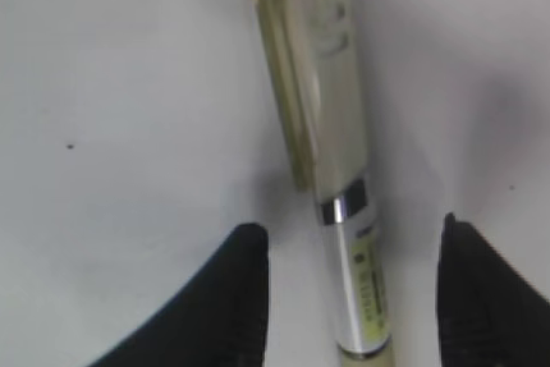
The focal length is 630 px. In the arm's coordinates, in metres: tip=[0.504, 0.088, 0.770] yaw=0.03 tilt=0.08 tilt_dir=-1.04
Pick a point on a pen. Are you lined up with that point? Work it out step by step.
Pen: at (339, 202)
Going straight down, the gripper lands at: (354, 268)
Error right in the picture ≈ -0.004 m
Error up in the picture ≈ 0.016 m
Picture right, in the arm's axes = (cos(yaw), sin(yaw)) = (cos(0.03), sin(0.03)) = (1.000, 0.030)
Picture up, in the arm's axes = (-sin(yaw), cos(yaw)) = (-0.030, 1.000)
Move = error right × picture right + error up × picture up = -0.004 × (1.000, 0.030) + 0.016 × (-0.030, 1.000) = (-0.004, 0.016) m
New position = tip + move = (0.504, 0.088) + (-0.004, 0.016) = (0.500, 0.104) m
Distance to move = √((-0.004)² + 0.016²) = 0.016 m
Lined up (within 0.02 m)? 0.016 < 0.02, so yes
